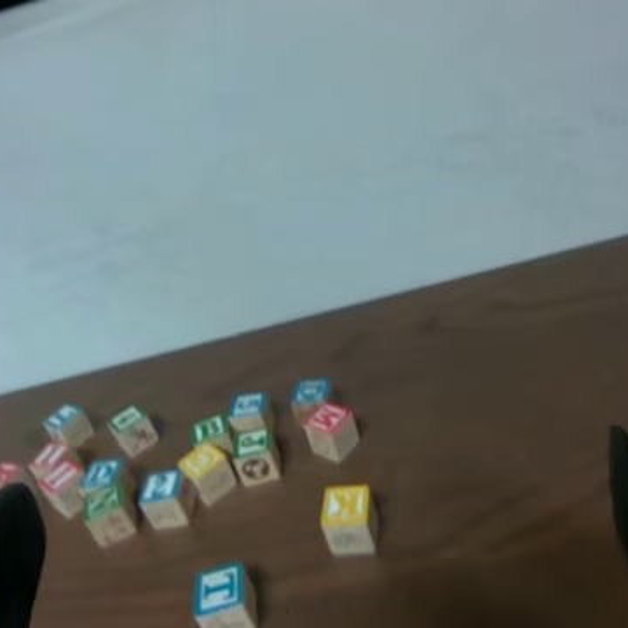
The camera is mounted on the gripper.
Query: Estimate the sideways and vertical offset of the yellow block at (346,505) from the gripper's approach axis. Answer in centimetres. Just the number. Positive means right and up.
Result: 2.3, -19.6
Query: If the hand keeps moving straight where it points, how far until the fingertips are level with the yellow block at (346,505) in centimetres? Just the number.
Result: 21.1
